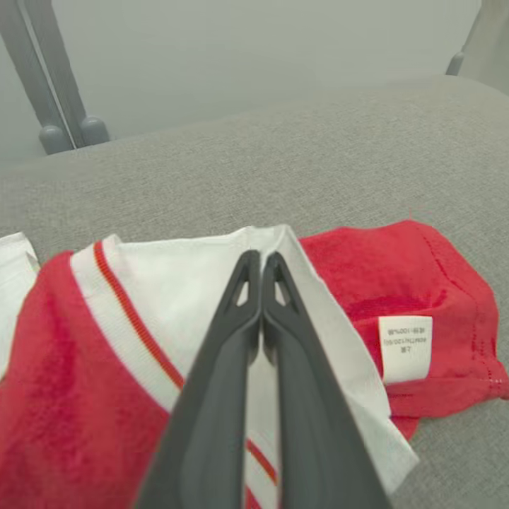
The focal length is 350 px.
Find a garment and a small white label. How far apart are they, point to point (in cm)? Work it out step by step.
Garment: pixel (412, 278), depth: about 18.2 cm
Small white label: pixel (406, 331), depth: about 16.3 cm
Gap across the image: about 2.6 cm
Depth gap = 18.2 - 16.3 = 1.9 cm
Total distance = sqrt(gap across the image^2 + depth gap^2) = sqrt(2.6^2 + 1.9^2) = 3.2 cm
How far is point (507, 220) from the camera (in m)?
0.288
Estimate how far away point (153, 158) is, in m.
0.327
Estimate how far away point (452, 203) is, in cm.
29.7
